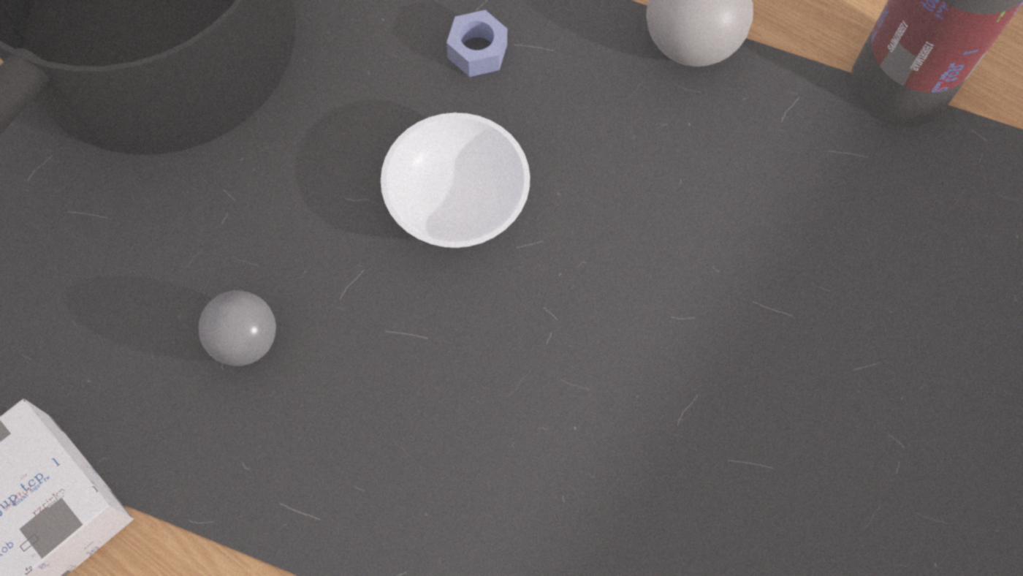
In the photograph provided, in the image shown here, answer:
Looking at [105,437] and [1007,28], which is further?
[1007,28]

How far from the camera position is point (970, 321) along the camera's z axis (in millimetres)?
629

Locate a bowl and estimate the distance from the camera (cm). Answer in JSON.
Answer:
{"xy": [455, 180], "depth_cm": 65.2}

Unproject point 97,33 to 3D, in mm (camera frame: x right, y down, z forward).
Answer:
(-249, -153, 684)

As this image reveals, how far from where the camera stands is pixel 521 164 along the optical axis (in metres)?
0.635

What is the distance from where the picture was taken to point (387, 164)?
633 mm

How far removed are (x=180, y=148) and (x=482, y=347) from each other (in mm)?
213

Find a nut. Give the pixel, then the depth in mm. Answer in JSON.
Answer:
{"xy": [477, 29], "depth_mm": 683}

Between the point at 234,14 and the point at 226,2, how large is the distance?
0.115 metres

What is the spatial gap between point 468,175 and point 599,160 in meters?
0.077

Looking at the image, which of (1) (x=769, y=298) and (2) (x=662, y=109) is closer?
(1) (x=769, y=298)

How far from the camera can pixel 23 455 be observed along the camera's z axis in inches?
21.89

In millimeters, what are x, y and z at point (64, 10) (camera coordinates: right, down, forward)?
(-271, -168, 689)

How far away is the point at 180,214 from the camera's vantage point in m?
0.647

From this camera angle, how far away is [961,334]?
2.056 ft

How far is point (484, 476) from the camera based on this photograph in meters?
0.596

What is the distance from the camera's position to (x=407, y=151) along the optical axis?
64.4 cm

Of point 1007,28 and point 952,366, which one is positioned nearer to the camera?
point 952,366

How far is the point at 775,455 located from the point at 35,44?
49.1cm
